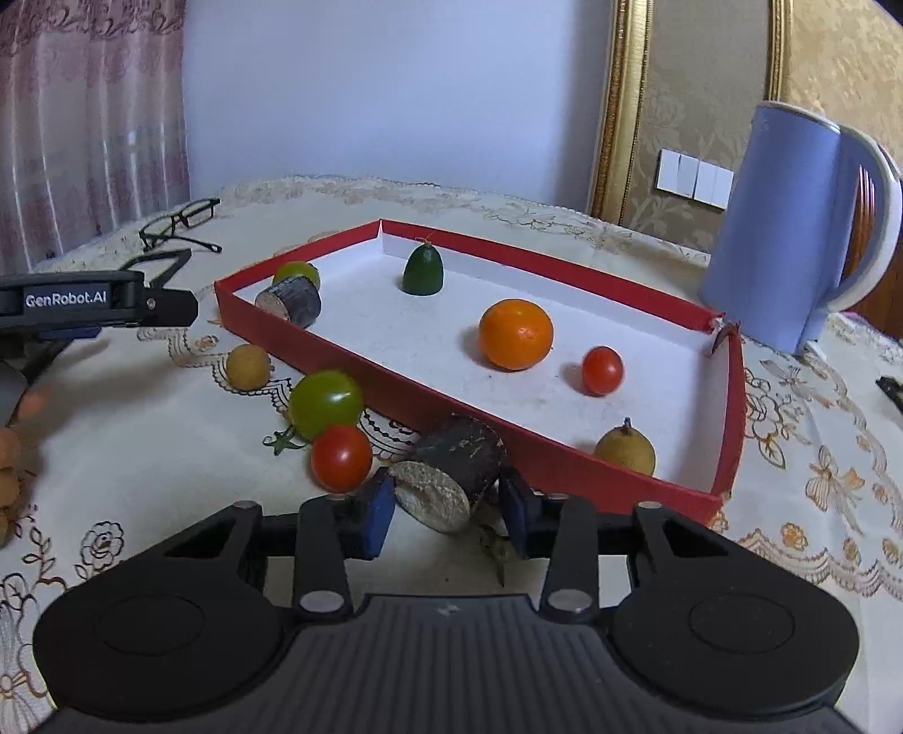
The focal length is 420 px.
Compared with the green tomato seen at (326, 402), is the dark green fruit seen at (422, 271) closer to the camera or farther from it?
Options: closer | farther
farther
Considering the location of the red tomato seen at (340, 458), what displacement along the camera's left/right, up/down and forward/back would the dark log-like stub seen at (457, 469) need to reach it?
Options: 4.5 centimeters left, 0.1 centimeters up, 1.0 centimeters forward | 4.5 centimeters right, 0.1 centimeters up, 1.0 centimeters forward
4.5 centimeters left, 0.1 centimeters up, 1.0 centimeters forward
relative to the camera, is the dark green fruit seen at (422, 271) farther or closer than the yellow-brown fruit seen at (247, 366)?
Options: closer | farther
farther
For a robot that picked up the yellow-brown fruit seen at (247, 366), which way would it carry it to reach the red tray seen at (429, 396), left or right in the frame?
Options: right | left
right
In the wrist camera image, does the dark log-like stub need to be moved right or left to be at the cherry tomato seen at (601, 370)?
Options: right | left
right
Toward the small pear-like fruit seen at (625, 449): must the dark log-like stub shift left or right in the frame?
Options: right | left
right
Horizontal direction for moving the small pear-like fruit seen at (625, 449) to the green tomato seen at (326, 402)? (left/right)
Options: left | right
left
